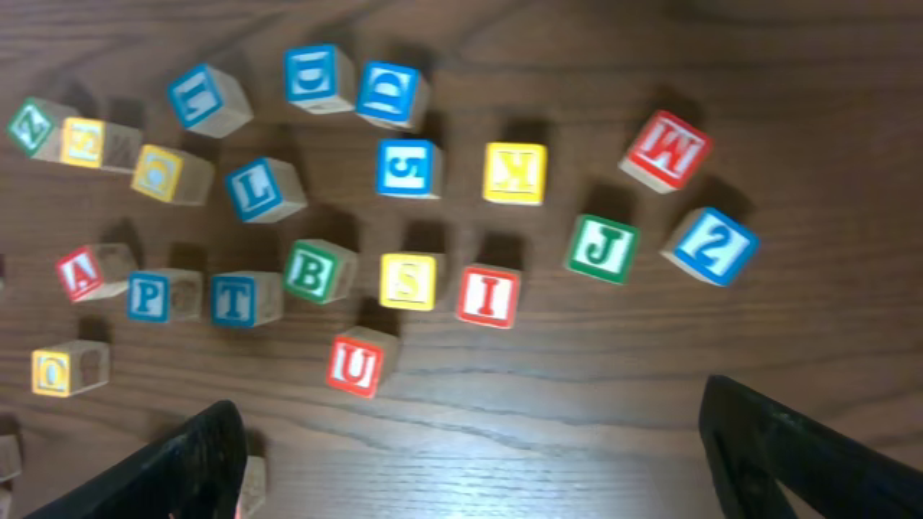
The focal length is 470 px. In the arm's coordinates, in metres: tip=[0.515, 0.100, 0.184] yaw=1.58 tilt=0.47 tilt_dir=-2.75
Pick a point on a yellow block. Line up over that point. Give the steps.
Yellow block: pixel (517, 160)
Spot straight below the gripper: (513, 323)
Offset right in the picture ≈ 0.002 m
Offset up in the picture ≈ 0.087 m
Picture right, in the arm's axes = (cos(yaw), sin(yaw)) = (cos(1.58), sin(1.58)) = (-0.009, 1.000)
Picture up, in the arm's axes = (-sin(yaw), cos(yaw)) = (-1.000, -0.009)
Move = offset right × picture right + offset up × picture up = 0.002 × (-0.009, 1.000) + 0.087 × (-1.000, -0.009) = (-0.087, 0.001) m
Goal = tip + move = (0.515, 0.100) + (-0.087, 0.001) = (0.428, 0.101) m
Length of the move = √((-0.087)² + 0.001²) = 0.087 m
Lined up before the move (within 0.02 m)? 0.087 ≥ 0.02, so no
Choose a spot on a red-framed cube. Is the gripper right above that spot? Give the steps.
Red-framed cube: pixel (488, 294)
Spot straight below the gripper: (513, 323)
Offset right in the picture ≈ -0.014 m
Offset up in the picture ≈ 0.015 m
Picture right, in the arm's axes = (cos(yaw), sin(yaw)) = (cos(1.58), sin(1.58)) = (-0.009, 1.000)
Picture up, in the arm's axes = (-sin(yaw), cos(yaw)) = (-1.000, -0.009)
Move = offset right × picture right + offset up × picture up = -0.014 × (-0.009, 1.000) + 0.015 × (-1.000, -0.009) = (-0.015, -0.014) m
Goal = tip + move = (0.515, 0.100) + (-0.015, -0.014) = (0.500, 0.086) m
Length of the move = √((-0.015)² + (-0.014)²) = 0.021 m
Lined up (within 0.02 m)? 0.021 ≥ 0.02, so no
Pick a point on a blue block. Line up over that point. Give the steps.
Blue block: pixel (408, 157)
Spot straight below the gripper: (513, 323)
Offset right in the picture ≈ -0.057 m
Offset up in the picture ≈ 0.090 m
Picture right, in the arm's axes = (cos(yaw), sin(yaw)) = (cos(1.58), sin(1.58)) = (-0.009, 1.000)
Picture up, in the arm's axes = (-sin(yaw), cos(yaw)) = (-1.000, -0.009)
Move = offset right × picture right + offset up × picture up = -0.057 × (-0.009, 1.000) + 0.090 × (-1.000, -0.009) = (-0.089, -0.058) m
Goal = tip + move = (0.515, 0.100) + (-0.089, -0.058) = (0.426, 0.042) m
Length of the move = √((-0.089)² + (-0.058)²) = 0.106 m
Lined up before the move (within 0.02 m)? 0.106 ≥ 0.02, so no
